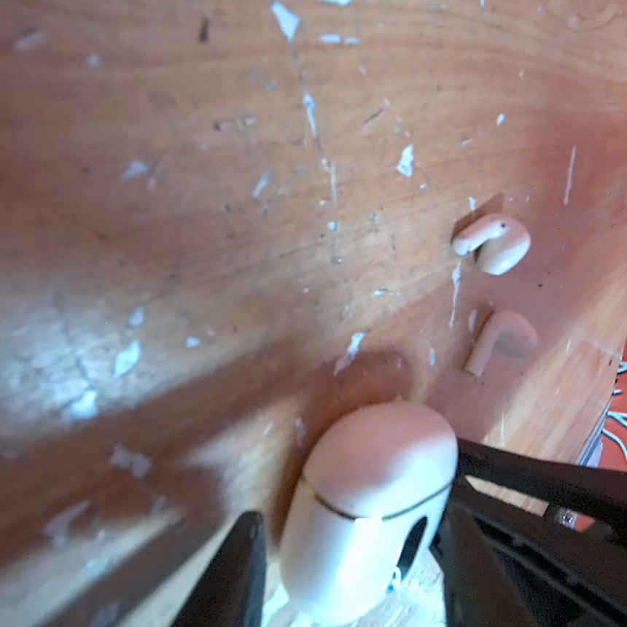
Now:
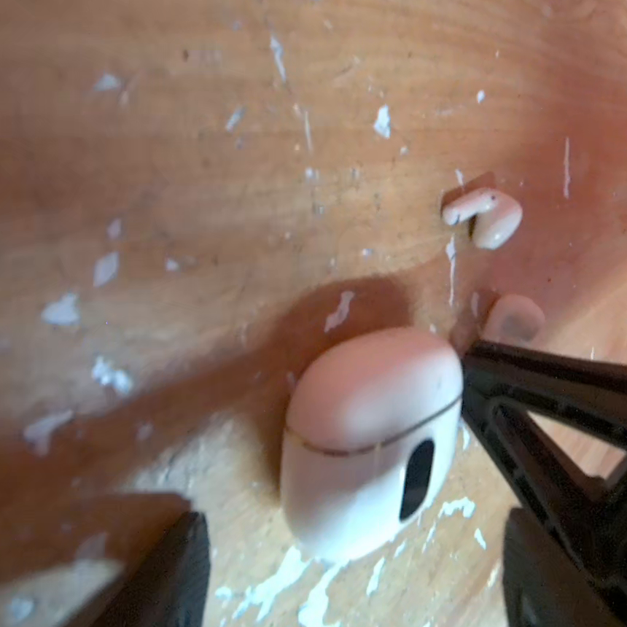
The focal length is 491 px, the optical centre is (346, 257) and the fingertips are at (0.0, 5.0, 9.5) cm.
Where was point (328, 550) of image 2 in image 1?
[321, 609]
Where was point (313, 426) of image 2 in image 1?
[323, 481]
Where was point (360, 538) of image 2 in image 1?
[352, 603]
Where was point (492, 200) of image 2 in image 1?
[501, 227]
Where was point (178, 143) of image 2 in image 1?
[205, 220]
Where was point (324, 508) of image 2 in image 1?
[326, 566]
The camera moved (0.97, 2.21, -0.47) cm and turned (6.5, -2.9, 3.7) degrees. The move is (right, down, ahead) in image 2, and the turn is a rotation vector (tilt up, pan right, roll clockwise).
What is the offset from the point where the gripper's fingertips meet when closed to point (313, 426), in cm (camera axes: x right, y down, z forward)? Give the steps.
In image 1: (323, 481)
Lens distortion: small
Corrected for the turn = (323, 481) rotated by (-6.5, 2.9, -3.7) degrees = (364, 552)
Parallax in y = 552 - 426 = 126 px
Pixels from centre = 552 - 257 = 295 px
Depth = (focal length · move down - pixels from centre · move ahead) / parallax = (491 · 2.21 - 295 · (-0.47)) / 126 = (1085.11 - (-138.65)) / 126 = 1223.76 / 126 = 9.7 cm
Right of the camera ≈ -0.7 cm
Down from the camera ≈ 3.1 cm
From the fingertips = (right, down, depth) - fingertips = (-0.7, 3.1, 9.7) - (0.0, 5.0, 9.5) = (-0.7, -1.9, 0.2) cm
Between the fingers? maybe
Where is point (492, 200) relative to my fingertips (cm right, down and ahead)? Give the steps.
In image 1: (501, 227)
Lens distortion: small
Corrected for the turn = (501, 227) rotated by (-6.5, 2.9, -3.7) degrees = (528, 272)
Parallax in y = 272 - 200 = 72 px
Pixels from centre = 272 - 257 = 15 px
Depth = (focal length · move down - pixels from centre · move ahead) / parallax = (491 · 2.21 - 15 · (-0.47)) / 72 = (1085.11 - (-7.05)) / 72 = 1092.16 / 72 = 15.2 cm
Right of the camera = (x - centre x) · depth / focal length = (492 - 346) · 15.2 / 491 = 4.5 cm
Down from the camera = (y - centre y) · depth / focal length = (200 - 257) · 15.2 / 491 = -1.8 cm
From the fingertips = (right, down, depth) - fingertips = (4.5, -1.8, 15.2) - (0.0, 5.0, 9.5) = (4.5, -6.8, 5.7) cm
Between the fingers? no
